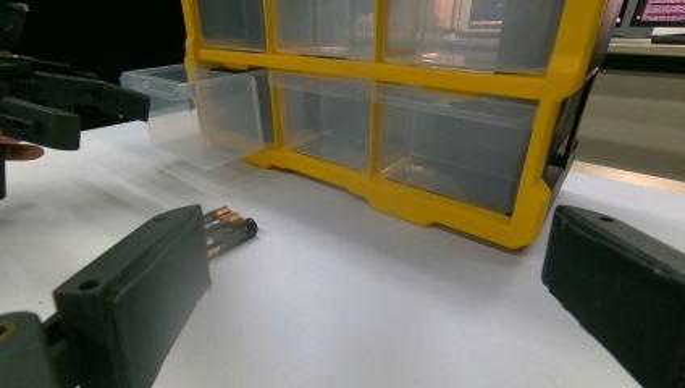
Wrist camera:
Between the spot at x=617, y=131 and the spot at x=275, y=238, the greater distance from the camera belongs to the spot at x=617, y=131.
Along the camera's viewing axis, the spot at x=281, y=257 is 9.6 inches out.
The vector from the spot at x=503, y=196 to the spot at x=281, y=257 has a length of 6.4 inches.
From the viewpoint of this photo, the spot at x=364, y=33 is 10.6 inches away.
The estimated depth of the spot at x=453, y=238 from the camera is 10.5 inches.
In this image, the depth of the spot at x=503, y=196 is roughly 9.8 inches.
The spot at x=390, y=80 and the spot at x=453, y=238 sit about 5.0 inches from each other.
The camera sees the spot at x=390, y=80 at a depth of 10.2 inches.
